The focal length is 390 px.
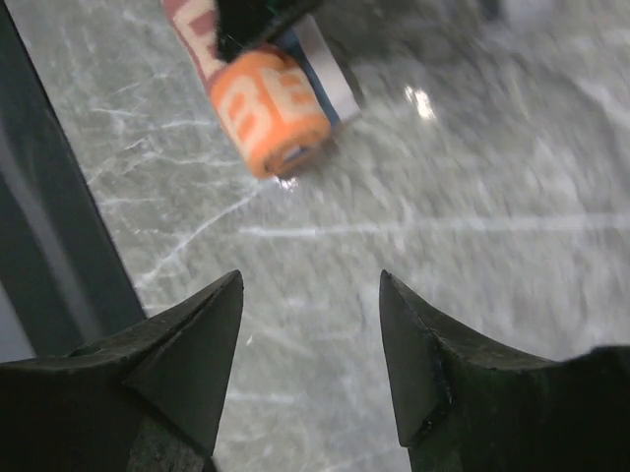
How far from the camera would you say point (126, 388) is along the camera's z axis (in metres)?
0.063

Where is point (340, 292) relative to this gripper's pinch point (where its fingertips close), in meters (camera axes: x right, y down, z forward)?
(0.017, 0.023, 0.122)

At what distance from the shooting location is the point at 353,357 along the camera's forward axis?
27.4 centimetres

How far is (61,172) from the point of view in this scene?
309 mm

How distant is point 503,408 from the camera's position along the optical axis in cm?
5.0

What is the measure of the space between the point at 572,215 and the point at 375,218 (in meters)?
0.121

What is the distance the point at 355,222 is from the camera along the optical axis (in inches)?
10.39

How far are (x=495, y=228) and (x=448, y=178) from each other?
0.044 m

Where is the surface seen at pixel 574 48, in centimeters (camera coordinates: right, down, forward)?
(14.9, -11.0, 22.6)

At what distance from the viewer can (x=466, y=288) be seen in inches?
9.96

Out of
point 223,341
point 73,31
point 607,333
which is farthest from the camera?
point 73,31

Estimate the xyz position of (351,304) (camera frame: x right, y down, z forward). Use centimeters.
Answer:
(2.0, 4.9, 27.0)

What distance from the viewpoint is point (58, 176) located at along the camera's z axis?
12.18 inches

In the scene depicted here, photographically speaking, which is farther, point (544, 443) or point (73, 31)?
point (73, 31)

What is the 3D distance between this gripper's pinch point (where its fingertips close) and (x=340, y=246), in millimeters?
120

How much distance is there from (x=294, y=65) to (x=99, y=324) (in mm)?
256

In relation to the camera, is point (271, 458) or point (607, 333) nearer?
point (607, 333)

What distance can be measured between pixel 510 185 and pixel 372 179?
86 mm

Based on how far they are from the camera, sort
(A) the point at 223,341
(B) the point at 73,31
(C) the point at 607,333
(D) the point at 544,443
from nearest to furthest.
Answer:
1. (D) the point at 544,443
2. (A) the point at 223,341
3. (C) the point at 607,333
4. (B) the point at 73,31

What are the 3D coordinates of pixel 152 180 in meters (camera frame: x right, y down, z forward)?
(-0.130, -0.041, 0.294)

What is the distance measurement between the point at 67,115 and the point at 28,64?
0.053 metres

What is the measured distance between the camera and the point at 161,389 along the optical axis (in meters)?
0.076

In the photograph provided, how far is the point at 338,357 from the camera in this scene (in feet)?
0.907

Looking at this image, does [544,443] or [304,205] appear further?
[304,205]

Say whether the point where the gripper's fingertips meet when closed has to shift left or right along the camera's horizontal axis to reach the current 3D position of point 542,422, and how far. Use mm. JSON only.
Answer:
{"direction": "right", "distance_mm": 30}

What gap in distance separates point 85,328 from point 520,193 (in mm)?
345

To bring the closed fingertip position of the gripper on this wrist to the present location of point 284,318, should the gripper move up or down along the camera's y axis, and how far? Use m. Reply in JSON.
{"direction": "down", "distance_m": 0.043}
